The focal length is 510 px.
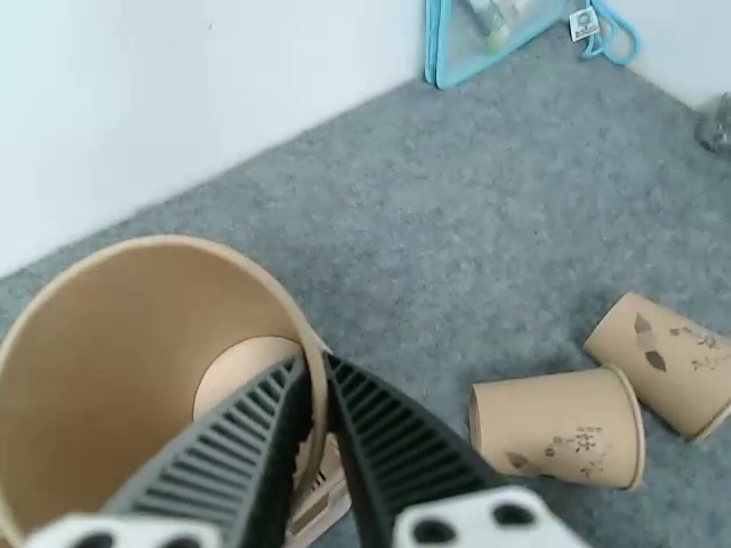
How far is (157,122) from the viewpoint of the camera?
413 mm

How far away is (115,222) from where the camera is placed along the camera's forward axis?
451 millimetres

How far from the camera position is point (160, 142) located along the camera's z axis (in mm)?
426

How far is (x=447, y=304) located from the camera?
15.15 inches

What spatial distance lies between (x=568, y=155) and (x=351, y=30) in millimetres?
223

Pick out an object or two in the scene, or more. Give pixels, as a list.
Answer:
- brown paper cup (125, 330)

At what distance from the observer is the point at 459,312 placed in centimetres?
38.1

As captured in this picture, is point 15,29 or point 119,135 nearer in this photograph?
point 15,29

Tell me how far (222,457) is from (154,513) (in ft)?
0.05

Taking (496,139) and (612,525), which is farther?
(496,139)

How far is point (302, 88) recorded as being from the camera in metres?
0.47

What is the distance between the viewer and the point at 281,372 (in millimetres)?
117

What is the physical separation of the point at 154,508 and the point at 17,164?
15.00 inches

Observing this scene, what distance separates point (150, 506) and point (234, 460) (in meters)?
0.01

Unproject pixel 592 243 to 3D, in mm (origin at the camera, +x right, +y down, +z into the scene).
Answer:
(183, -34, 415)

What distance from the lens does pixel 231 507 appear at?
0.08m

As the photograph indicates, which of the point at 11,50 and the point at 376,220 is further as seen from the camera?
the point at 376,220

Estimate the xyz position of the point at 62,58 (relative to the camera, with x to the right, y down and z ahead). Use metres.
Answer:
(-0.197, -0.149, 0.338)
